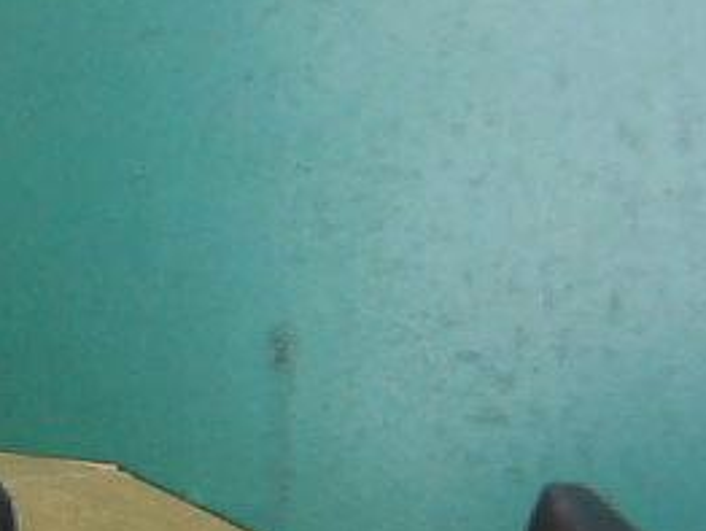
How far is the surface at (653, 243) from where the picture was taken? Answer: 25.9 cm, roughly.
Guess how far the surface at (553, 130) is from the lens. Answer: Maybe 26.6 cm.
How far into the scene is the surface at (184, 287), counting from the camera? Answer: Its depth is about 28.3 cm.
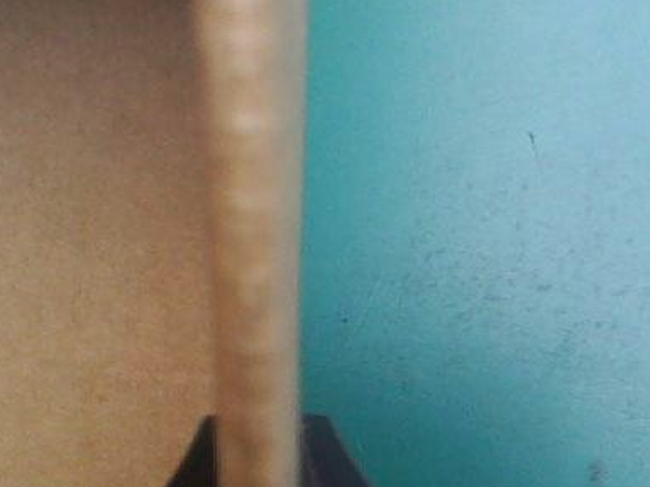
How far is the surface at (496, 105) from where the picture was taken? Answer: 39.2 cm, roughly.
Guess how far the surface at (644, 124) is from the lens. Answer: Maybe 37.1 cm.
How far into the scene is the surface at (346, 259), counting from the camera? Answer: Its depth is about 39.3 cm.
